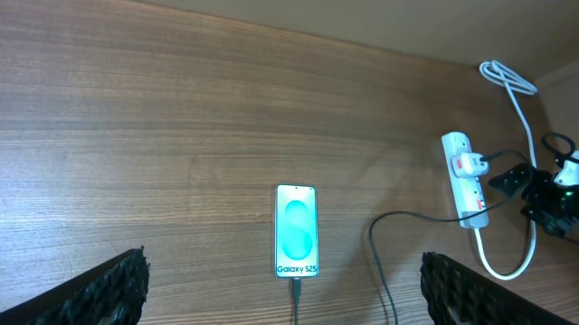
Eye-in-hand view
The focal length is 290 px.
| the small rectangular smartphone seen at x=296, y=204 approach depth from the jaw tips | 13.2 in. |
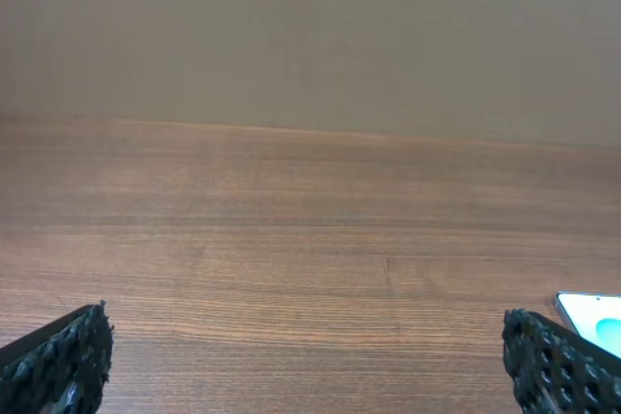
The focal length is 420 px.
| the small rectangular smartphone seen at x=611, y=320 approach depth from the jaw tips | 6.9 in. |
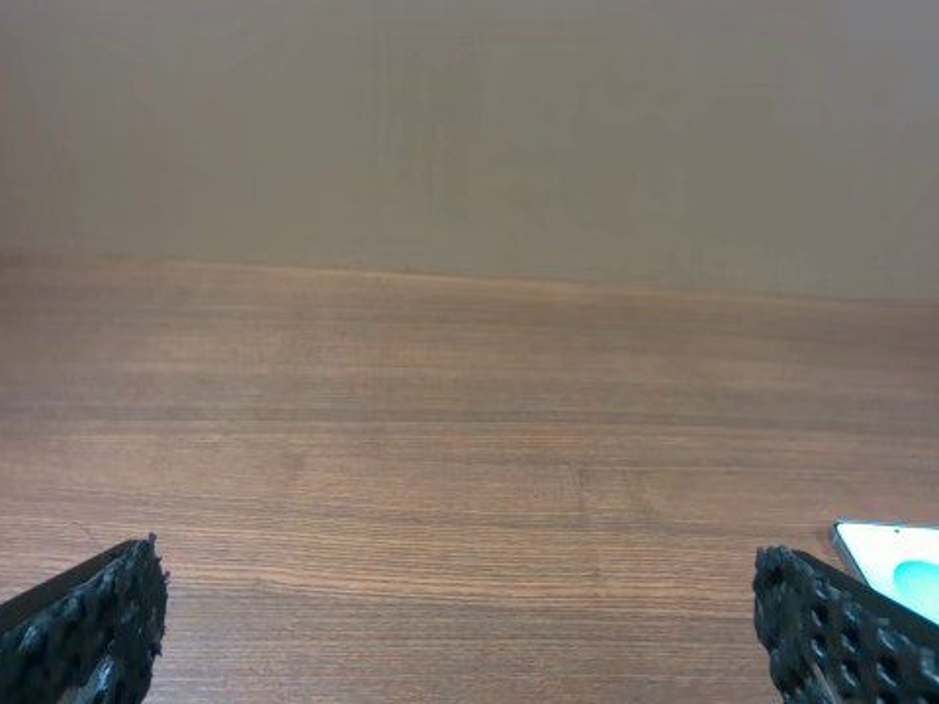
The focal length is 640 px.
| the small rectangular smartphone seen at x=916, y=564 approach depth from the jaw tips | 6.9 in. |
